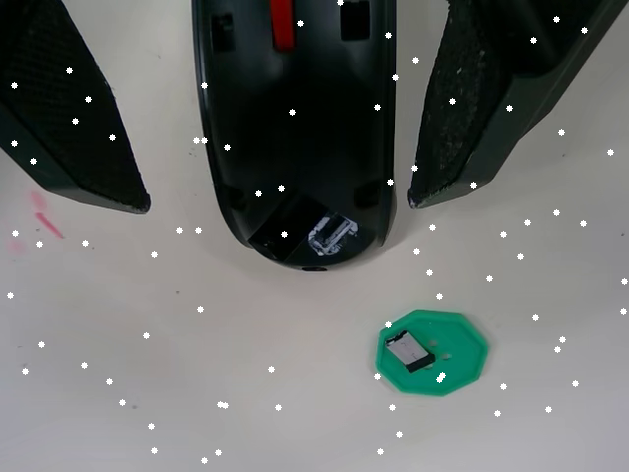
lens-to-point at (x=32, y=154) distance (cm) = 6.6
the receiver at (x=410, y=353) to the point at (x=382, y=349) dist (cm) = 1.2
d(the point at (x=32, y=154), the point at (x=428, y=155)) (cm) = 7.8
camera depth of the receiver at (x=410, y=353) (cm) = 17.1
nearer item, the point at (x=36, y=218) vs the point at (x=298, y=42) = point at (x=298, y=42)
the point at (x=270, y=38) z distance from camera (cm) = 10.4
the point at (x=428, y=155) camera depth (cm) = 8.8
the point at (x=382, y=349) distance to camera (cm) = 17.5
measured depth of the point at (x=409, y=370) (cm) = 17.6
